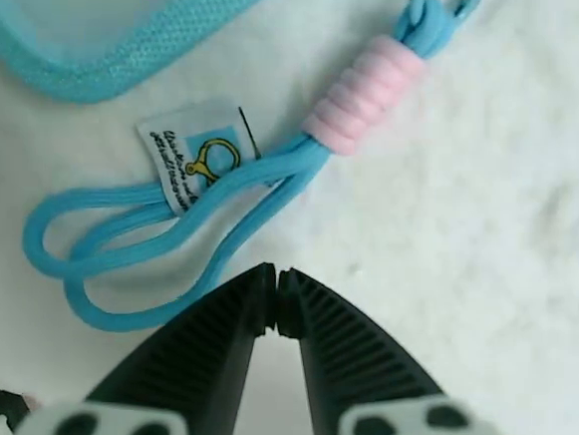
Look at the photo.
Given the surface at (43,198) and the pink ribbed bead at (365,93), return the one farther from the camera.
Answer: I think the surface at (43,198).
Does the small white tag at (195,158) appear closer to the camera than the surface at (0,428) in this picture?
Answer: Yep.
What's the camera's distance to the surface at (317,273)? (Unit: m) A rough figure will do.
Answer: About 0.15 m.
what is distance of the surface at (329,201) to the camera
(Unit: m) A rough figure will do.
Answer: Its depth is about 0.14 m.
Looking at this photo, what's the depth of the surface at (301,255)? (Unit: m) A rough figure will do.
Answer: 0.14 m from the camera.
Find the depth of the surface at (232,231). (Unit: m) A rough figure will do.
Answer: Somewhere near 0.14 m.
